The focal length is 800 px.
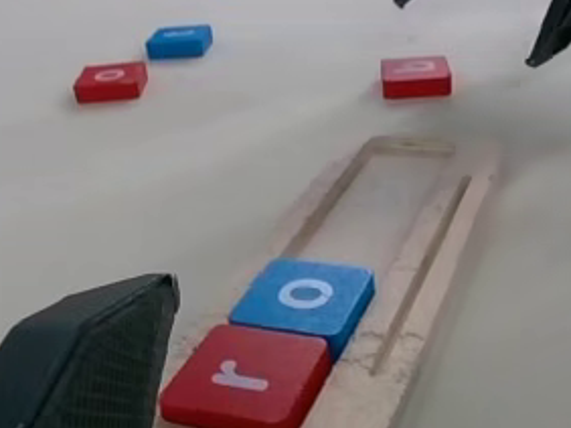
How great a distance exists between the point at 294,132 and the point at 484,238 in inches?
4.86

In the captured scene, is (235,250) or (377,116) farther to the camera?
(377,116)

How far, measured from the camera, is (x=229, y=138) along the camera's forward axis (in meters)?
0.357

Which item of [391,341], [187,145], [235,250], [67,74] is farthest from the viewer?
[67,74]

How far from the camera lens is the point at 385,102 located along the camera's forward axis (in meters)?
0.378

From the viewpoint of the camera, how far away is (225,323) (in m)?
0.221

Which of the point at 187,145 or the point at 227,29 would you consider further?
the point at 227,29

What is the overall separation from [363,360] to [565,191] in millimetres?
122

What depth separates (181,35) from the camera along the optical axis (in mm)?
458

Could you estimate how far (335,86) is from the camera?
40.1 centimetres

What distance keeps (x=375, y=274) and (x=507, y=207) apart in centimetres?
6.0

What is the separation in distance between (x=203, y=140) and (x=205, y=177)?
36 mm

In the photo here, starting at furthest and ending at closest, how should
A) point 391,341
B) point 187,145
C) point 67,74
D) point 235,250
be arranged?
point 67,74
point 187,145
point 235,250
point 391,341

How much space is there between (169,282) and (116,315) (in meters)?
0.023

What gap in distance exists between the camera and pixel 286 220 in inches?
10.68

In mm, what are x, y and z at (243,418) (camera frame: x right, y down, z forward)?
(-9, 47, 183)

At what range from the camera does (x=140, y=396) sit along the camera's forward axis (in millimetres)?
93

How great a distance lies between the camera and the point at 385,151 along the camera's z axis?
323mm

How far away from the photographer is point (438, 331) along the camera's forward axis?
218 millimetres

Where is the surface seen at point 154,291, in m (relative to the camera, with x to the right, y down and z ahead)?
(-0.016, 0.010, 0.101)

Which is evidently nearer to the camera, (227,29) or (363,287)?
(363,287)

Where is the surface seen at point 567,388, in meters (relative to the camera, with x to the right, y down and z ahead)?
(0.070, 0.043, 0.190)

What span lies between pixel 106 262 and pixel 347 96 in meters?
0.159
